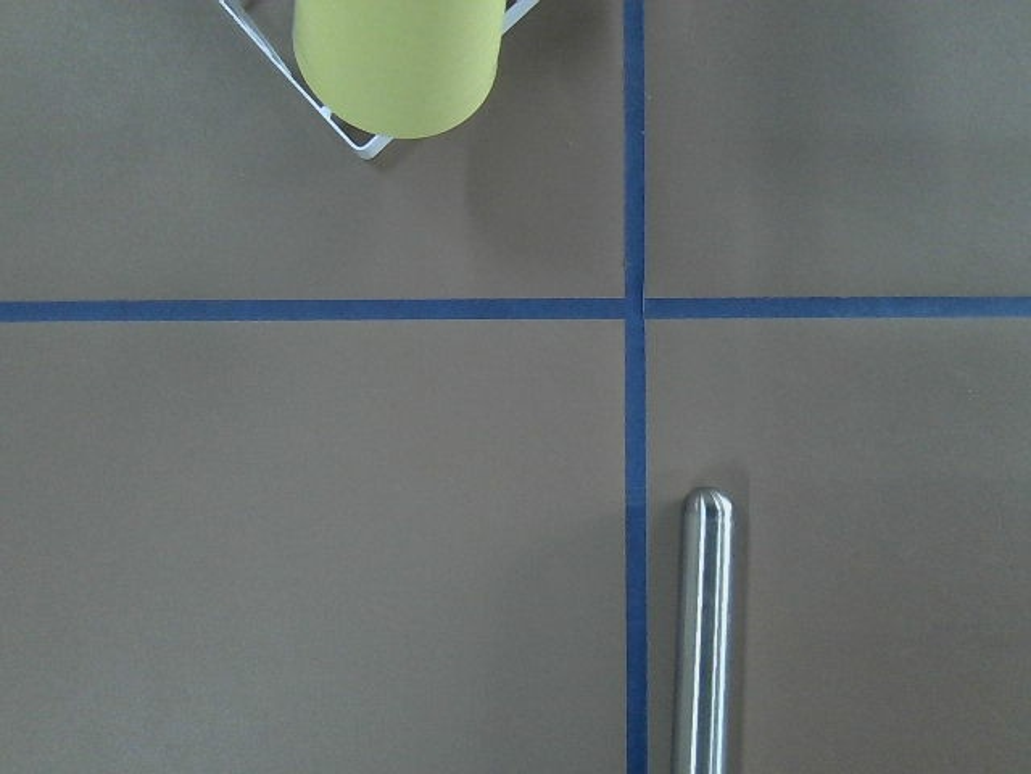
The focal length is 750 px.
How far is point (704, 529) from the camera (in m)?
0.352
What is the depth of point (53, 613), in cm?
35.8
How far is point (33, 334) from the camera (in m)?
0.359
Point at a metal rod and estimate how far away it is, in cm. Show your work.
Position in the image: (706, 539)
Edges: (679, 630), (730, 632)
Span in the image = sqrt((730 - 679)^2 + (632 - 630)^2) = 51 px
Physical span ≈ 2.4 cm
Distance = focal length * physical span / span in the image = 750 * 2.4 / 51 = 35.3 cm
